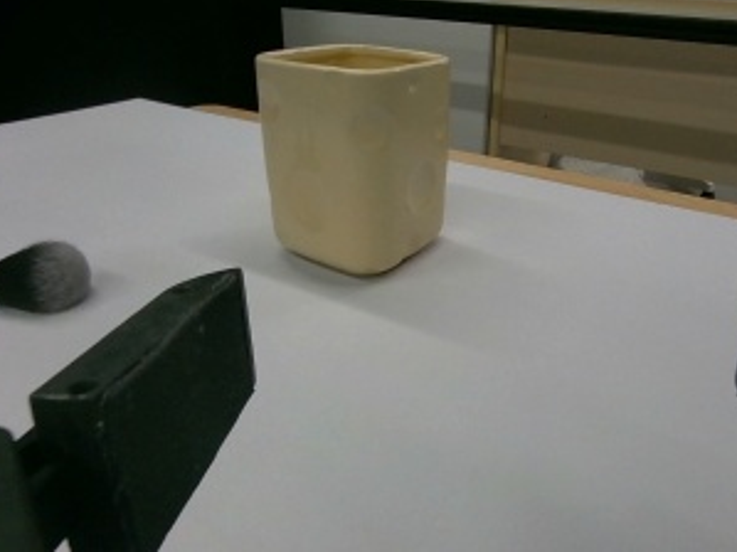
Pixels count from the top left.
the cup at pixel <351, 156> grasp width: 9.7cm
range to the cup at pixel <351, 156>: 25.2cm
